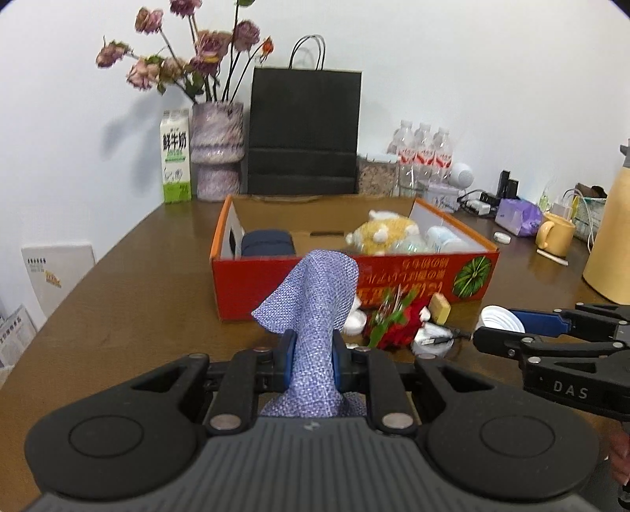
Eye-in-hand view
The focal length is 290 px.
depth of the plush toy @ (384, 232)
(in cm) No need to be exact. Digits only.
40

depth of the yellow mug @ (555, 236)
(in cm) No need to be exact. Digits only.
51

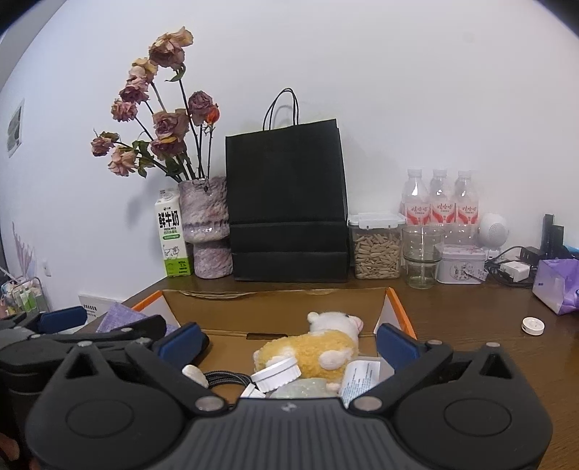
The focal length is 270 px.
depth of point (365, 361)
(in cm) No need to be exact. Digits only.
20

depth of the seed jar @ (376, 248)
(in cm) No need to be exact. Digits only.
52

